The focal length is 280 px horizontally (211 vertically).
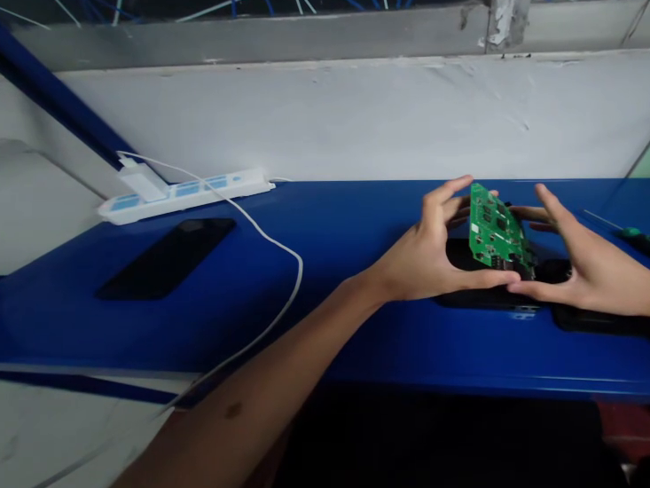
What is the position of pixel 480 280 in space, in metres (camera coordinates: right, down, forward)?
(0.116, 0.040, 0.193)

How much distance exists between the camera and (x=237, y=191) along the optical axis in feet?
1.788

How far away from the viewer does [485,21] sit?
0.284m

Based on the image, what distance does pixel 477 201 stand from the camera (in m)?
0.205

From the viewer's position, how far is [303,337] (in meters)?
0.240

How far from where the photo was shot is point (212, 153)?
0.589m

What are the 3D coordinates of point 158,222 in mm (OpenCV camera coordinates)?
(-247, -49, 564)

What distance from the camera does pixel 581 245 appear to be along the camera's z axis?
0.172m

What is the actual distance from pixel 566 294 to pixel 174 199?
58.2 cm

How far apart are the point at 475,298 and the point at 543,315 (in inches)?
2.71

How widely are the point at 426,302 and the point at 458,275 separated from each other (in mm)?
86

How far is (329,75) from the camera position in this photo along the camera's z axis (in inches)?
14.69

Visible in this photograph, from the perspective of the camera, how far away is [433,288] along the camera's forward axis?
20.8 centimetres

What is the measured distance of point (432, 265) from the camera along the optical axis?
0.692ft

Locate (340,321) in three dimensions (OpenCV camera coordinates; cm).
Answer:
(1.5, 8.0, 23.7)
